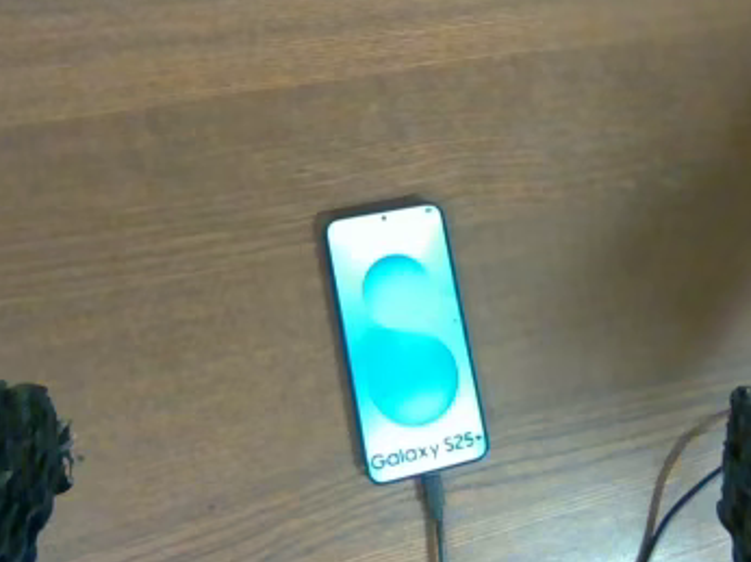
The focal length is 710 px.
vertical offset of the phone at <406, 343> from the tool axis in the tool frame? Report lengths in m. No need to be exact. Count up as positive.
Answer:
-0.20
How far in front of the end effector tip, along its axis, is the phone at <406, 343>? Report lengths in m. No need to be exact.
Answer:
0.27
